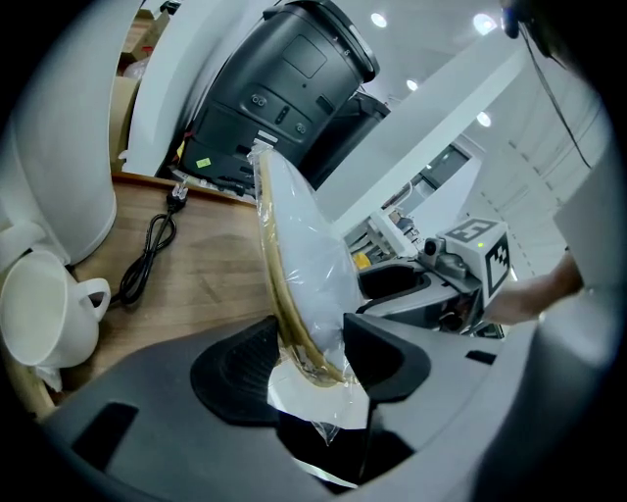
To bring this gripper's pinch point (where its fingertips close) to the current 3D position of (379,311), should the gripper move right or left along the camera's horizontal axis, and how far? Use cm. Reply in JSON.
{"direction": "right", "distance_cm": 4.6}

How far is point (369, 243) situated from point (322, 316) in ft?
4.00

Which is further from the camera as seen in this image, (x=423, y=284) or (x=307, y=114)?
(x=307, y=114)

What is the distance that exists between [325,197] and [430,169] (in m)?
5.99

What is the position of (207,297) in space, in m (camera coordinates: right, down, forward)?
(-0.127, 0.061, 0.153)

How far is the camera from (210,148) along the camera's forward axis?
0.44 meters

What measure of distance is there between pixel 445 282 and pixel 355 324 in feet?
0.40

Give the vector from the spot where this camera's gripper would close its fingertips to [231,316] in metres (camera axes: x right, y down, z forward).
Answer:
(-0.108, 0.032, 0.051)

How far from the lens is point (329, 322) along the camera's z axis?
98 millimetres

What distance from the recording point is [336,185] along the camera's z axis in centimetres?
69.8

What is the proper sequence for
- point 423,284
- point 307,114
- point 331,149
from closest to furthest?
point 423,284
point 307,114
point 331,149

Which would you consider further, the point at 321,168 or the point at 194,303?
the point at 321,168

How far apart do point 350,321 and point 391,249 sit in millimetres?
724

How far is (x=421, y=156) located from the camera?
48.9 centimetres

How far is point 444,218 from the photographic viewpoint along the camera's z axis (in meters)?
3.37

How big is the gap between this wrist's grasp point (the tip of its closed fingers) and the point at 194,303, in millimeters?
148

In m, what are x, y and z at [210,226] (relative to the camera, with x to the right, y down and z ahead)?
(-0.158, -0.032, 0.202)

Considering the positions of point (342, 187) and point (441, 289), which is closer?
point (441, 289)

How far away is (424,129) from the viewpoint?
40.4cm

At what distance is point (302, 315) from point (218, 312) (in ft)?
0.42

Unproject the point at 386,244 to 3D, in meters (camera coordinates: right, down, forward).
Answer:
(0.390, -0.017, 0.729)

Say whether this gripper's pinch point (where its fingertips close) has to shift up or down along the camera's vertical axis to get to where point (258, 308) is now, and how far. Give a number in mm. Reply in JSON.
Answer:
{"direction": "down", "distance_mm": 30}

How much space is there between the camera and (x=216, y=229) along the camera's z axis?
20.7cm

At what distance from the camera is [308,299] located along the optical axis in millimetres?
98

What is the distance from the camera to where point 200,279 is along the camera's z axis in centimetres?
15.7

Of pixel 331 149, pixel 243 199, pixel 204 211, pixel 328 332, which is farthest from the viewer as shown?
pixel 331 149

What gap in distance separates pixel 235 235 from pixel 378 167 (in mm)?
610
